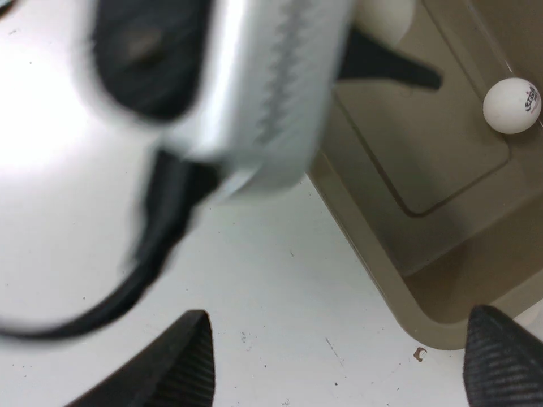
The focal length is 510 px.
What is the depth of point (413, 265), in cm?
36.9
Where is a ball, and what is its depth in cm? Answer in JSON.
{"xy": [512, 100], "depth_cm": 35.5}
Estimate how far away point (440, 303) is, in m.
0.310
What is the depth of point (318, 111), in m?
0.158
